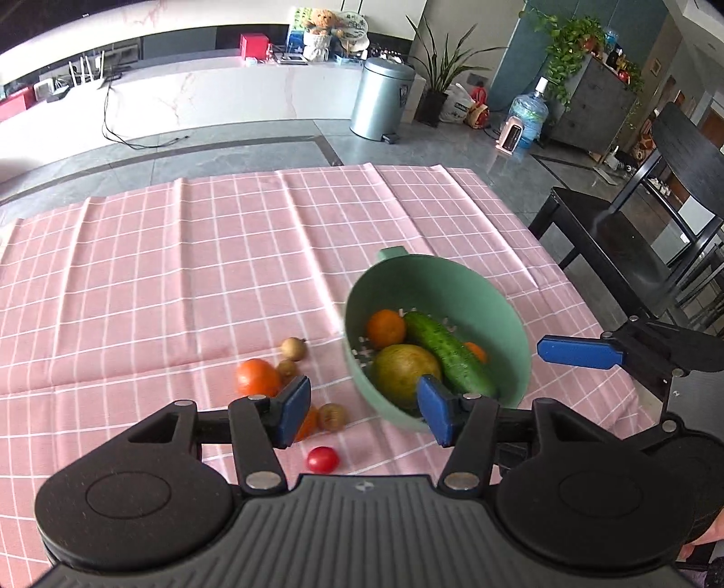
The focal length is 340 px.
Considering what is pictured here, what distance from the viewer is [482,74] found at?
1883 mm

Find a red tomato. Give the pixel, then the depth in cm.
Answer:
(323, 459), 26.7 cm

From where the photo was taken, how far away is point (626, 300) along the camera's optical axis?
1.889ft

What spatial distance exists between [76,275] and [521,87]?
9.482 feet

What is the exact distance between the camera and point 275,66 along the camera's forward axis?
1238mm

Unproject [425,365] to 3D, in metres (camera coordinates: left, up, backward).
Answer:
(-0.055, -0.057, -0.298)

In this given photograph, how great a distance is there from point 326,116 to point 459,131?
2.950 ft

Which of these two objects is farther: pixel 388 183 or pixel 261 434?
pixel 388 183

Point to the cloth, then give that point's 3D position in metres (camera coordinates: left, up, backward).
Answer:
(180, 271), at (0.222, 0.038, -0.366)

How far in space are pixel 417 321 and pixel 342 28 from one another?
1729mm

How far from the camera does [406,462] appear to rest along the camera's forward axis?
0.299 metres

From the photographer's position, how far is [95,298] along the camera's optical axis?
0.316 m

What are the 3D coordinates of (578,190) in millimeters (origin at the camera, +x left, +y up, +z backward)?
(-1549, 811, -1978)

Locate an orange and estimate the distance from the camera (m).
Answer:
(385, 327), 0.349 m

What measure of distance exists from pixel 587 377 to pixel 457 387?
271 mm

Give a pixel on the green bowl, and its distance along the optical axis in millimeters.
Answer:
(498, 308), 357 millimeters

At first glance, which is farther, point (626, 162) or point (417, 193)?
point (626, 162)

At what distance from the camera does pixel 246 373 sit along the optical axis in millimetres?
281

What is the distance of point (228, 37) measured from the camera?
121.5cm

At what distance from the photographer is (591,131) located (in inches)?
88.78

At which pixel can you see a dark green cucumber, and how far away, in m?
(447,354), 0.314 m

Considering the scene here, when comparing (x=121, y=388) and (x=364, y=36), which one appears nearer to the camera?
(x=121, y=388)
